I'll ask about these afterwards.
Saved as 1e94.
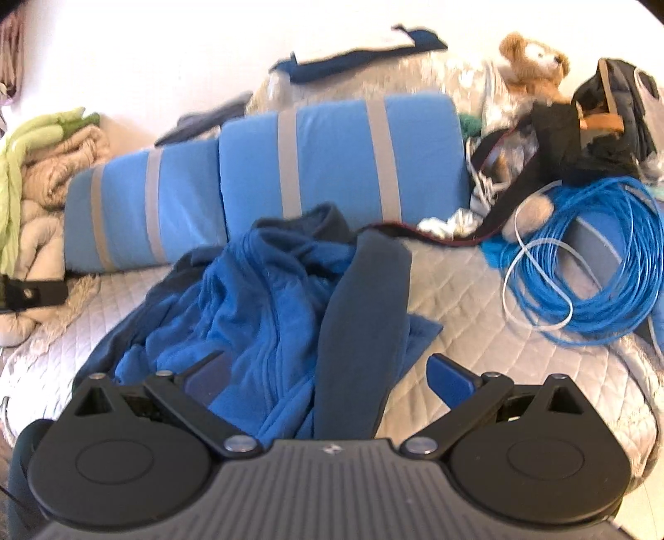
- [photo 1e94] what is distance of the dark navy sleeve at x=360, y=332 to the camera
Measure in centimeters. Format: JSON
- {"value_cm": 34}
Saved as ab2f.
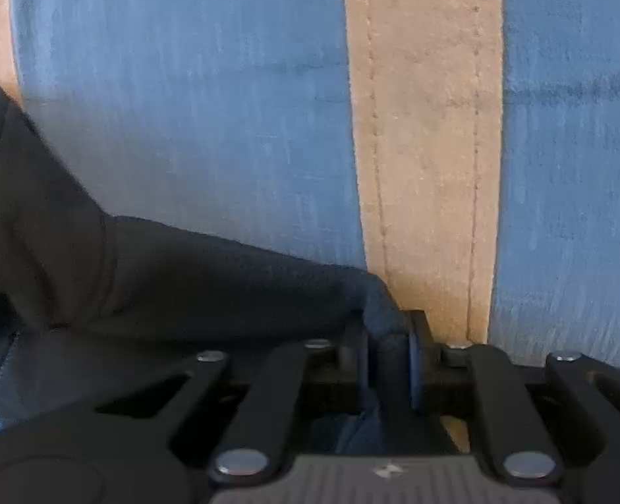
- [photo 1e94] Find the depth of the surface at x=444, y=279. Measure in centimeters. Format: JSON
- {"value_cm": 54}
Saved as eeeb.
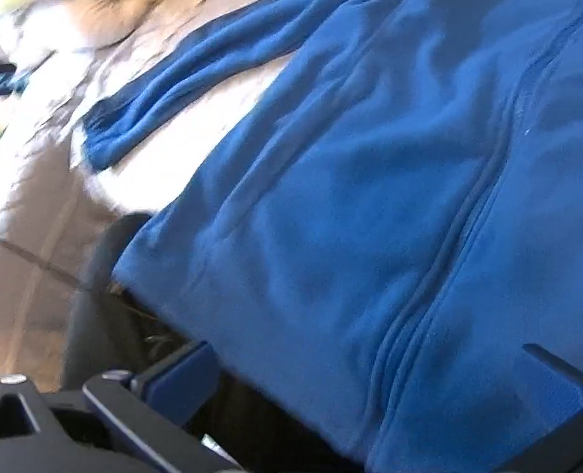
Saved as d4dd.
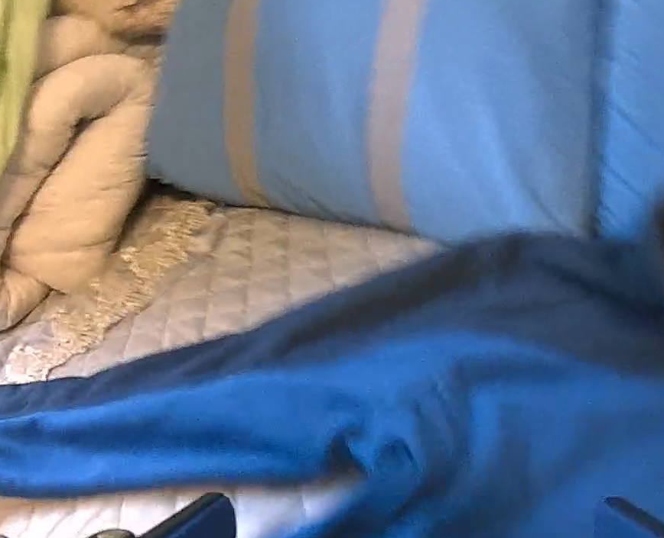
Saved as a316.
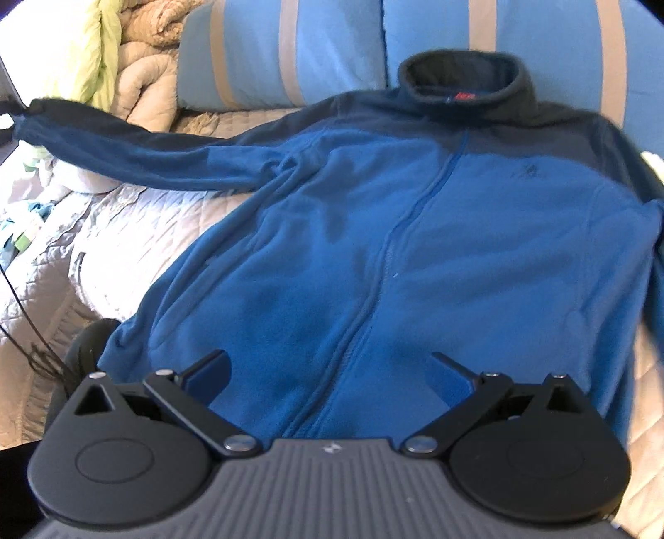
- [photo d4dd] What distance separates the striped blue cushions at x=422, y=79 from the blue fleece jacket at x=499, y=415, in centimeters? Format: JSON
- {"value_cm": 34}
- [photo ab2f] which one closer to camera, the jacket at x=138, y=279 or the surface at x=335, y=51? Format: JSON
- {"value": "surface at x=335, y=51"}
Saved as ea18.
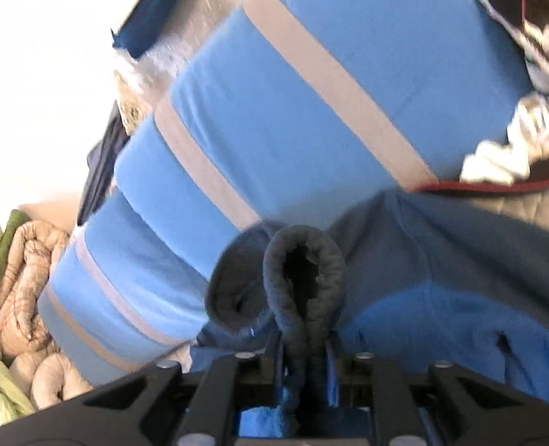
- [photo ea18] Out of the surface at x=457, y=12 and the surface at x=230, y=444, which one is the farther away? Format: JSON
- {"value": "surface at x=457, y=12"}
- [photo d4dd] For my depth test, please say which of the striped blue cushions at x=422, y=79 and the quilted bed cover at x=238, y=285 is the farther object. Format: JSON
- {"value": "quilted bed cover"}
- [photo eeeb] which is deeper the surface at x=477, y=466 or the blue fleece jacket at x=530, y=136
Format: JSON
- {"value": "blue fleece jacket at x=530, y=136"}
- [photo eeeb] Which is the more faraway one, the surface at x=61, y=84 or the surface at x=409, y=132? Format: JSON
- {"value": "surface at x=61, y=84"}
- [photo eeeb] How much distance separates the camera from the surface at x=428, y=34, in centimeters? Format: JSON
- {"value_cm": 36}
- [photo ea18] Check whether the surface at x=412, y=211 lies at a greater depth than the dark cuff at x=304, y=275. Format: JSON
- {"value": true}
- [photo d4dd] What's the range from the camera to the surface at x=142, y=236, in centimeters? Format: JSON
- {"value_cm": 75}
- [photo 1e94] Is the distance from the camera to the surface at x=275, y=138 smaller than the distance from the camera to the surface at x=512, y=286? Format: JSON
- {"value": false}
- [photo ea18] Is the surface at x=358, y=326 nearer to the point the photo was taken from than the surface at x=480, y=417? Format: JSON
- {"value": false}
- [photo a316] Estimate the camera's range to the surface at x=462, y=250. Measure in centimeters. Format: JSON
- {"value_cm": 26}
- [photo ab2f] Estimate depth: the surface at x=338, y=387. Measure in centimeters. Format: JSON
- {"value_cm": 10}
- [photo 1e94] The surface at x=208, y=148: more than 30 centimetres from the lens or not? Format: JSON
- {"value": true}
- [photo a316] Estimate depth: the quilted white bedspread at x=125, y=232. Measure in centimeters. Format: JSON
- {"value_cm": 49}
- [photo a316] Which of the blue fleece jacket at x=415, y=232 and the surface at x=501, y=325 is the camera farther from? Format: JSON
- {"value": "blue fleece jacket at x=415, y=232"}
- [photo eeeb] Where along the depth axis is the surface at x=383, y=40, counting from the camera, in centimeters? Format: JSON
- {"value_cm": 37}
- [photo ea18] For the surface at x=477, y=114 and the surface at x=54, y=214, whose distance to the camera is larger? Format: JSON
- {"value": "surface at x=54, y=214"}
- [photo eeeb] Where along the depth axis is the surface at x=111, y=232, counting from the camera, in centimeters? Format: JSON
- {"value_cm": 47}
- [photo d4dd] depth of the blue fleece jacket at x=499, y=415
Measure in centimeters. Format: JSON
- {"value_cm": 31}
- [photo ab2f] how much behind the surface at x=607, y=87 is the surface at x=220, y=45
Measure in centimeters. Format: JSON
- {"value_cm": 4}
